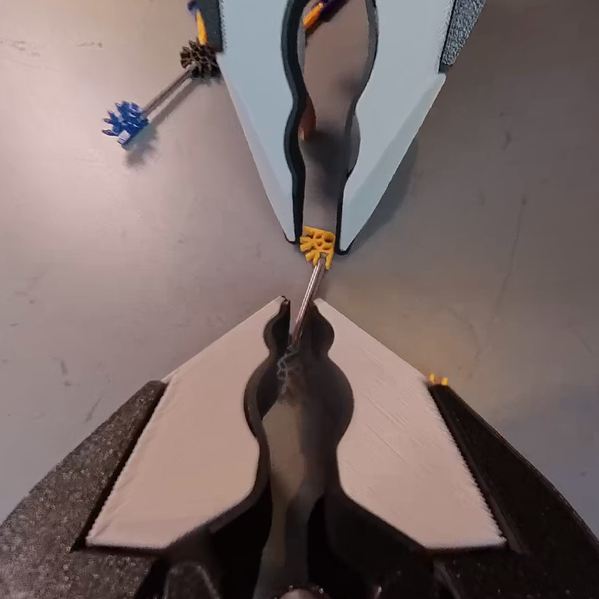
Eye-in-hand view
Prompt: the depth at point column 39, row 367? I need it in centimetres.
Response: Approx. 15.9 centimetres.

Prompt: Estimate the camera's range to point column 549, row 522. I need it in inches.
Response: Approx. 2.5 inches.

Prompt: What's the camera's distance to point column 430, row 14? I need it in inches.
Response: Approx. 4.9 inches.

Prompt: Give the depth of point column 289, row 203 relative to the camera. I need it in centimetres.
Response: Approx. 15.7 centimetres.

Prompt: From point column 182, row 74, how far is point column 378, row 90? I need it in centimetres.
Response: Approx. 11.7 centimetres.

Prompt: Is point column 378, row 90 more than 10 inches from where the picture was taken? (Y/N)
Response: N.

